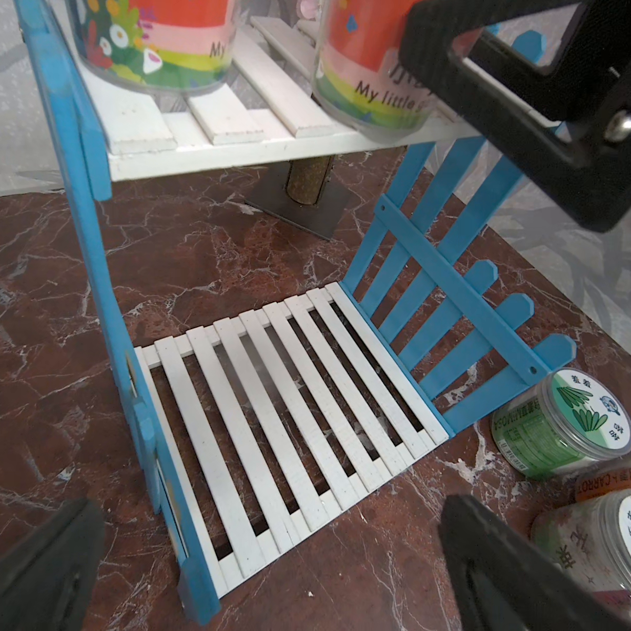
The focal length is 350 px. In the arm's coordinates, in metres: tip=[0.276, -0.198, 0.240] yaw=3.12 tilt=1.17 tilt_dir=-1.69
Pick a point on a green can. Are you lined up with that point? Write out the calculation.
Green can: at (562, 428)
Spot straight below the gripper: (206, 587)
Offset right in the picture ≈ 0.310 m
Offset up in the picture ≈ 0.111 m
Picture right, in the arm's axes = (cos(yaw), sin(yaw)) = (cos(3.12), sin(3.12)) = (-1.000, 0.022)
Picture up, in the arm's axes = (-sin(yaw), cos(yaw)) = (-0.022, -1.000)
Move = offset right × picture right + offset up × picture up = 0.310 × (-1.000, 0.022) + 0.111 × (-0.022, -1.000) = (-0.312, -0.104) m
New position = tip + move = (0.276, -0.198) + (-0.312, -0.104) = (-0.036, -0.302) m
Length of the move = √((-0.312)² + (-0.104)²) = 0.329 m
Lined up (within 0.02 m)? 0.329 ≥ 0.02, so no
